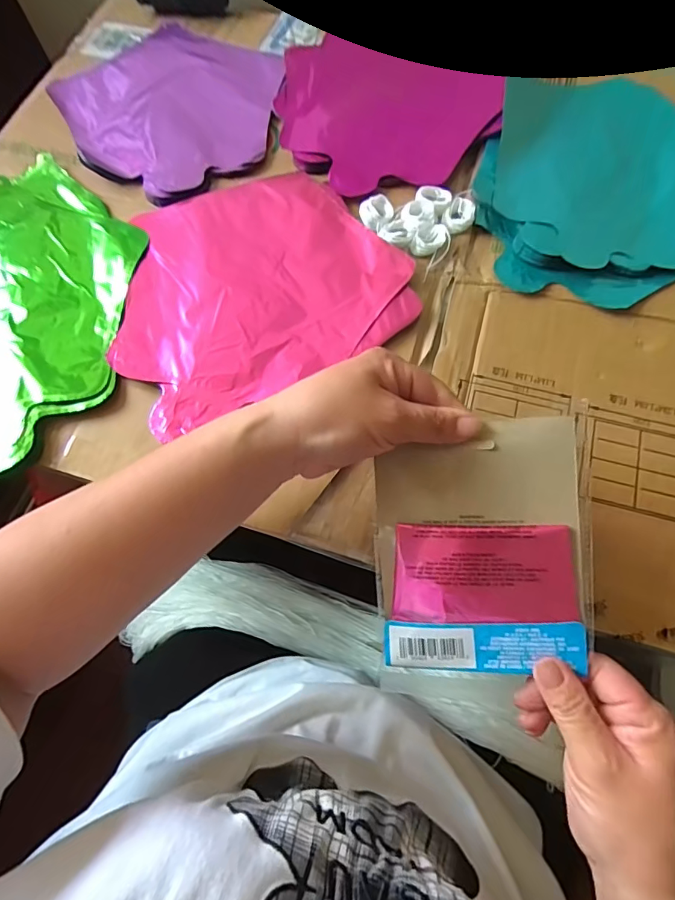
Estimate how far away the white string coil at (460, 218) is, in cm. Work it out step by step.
Opposite edges: (457, 195), (457, 235)
Physical size ≈ 3.4 cm
Size in pixels = 235 − 195 = 40 px
Focal length ≈ 470 px
Depth = focal length × physical size ÷ size in pixels = 470 × 3.4 ÷ 40 = 40.0 cm
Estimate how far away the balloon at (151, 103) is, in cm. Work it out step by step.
Opposite edges: (80, 160), (282, 58)
Physical size ≈ 23.2 cm
Size in pixels = √((282 − 80)² + (160 − 58)²) = 226 px
Depth = focal length × physical size ÷ size in pixels = 470 × 23.2 ÷ 226 = 48.2 cm
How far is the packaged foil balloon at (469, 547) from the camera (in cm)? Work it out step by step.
Opposite edges: (488, 418), (488, 674)
Physical size ≈ 14.9 cm
Size in pixels = 674 − 418 = 256 px
Depth = focal length × physical size ÷ size in pixels = 470 × 14.9 ÷ 256 = 27.4 cm
